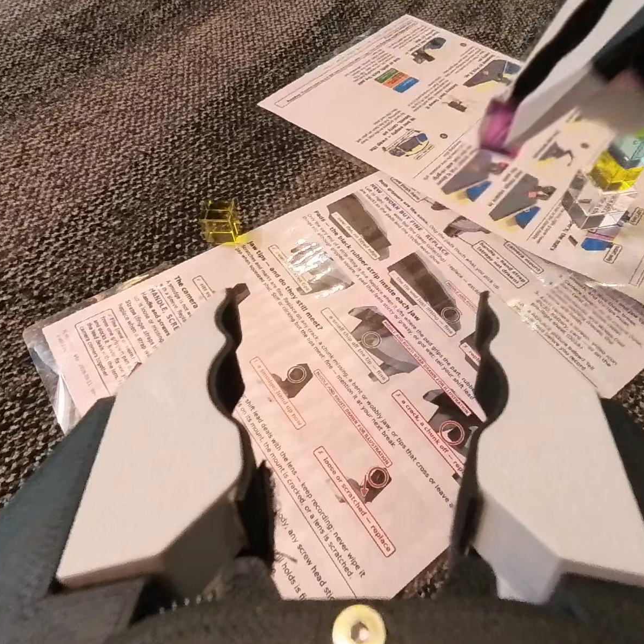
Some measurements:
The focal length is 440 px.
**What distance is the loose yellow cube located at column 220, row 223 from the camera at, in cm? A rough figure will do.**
36

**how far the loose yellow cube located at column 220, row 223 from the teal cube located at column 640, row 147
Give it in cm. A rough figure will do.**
43

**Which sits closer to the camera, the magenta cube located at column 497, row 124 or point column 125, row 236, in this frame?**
magenta cube located at column 497, row 124

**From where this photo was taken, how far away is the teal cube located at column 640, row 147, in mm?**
425

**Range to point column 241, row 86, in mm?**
503

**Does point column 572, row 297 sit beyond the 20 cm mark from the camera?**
yep

